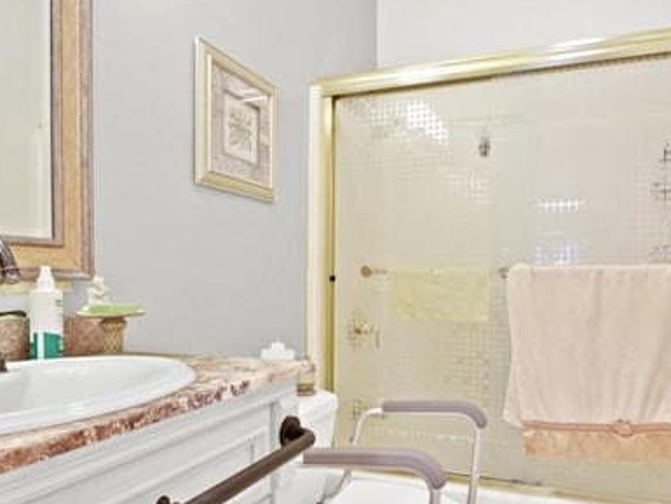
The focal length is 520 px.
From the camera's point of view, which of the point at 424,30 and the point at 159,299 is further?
the point at 424,30

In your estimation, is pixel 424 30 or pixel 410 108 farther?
pixel 424 30

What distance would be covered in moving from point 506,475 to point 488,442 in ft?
0.41

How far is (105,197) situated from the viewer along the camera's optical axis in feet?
3.86

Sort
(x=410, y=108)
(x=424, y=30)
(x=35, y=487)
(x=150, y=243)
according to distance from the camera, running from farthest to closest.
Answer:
(x=424, y=30)
(x=410, y=108)
(x=150, y=243)
(x=35, y=487)

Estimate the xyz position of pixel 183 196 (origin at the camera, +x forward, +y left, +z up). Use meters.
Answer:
(1.39, 0.38, 0.14)

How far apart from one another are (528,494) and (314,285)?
3.51ft

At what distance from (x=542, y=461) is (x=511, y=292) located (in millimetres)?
592

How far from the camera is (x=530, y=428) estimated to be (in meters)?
1.58

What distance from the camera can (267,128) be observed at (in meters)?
1.75

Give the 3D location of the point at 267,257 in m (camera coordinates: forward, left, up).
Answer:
(1.77, 0.22, -0.02)

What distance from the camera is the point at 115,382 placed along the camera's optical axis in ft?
2.76

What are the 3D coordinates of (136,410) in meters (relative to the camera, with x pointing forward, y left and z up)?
(0.57, 0.21, -0.17)

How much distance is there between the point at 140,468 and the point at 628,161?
1.66 m

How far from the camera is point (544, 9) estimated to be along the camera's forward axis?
7.57 feet

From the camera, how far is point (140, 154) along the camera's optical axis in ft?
4.19

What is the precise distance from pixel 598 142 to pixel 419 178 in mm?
630

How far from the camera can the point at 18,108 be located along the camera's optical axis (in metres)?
1.03

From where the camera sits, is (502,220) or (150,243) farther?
(502,220)

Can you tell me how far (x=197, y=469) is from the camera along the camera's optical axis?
2.28ft

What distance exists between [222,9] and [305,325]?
3.56 ft

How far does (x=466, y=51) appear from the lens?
2462 mm

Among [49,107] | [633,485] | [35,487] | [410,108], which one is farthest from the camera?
[410,108]
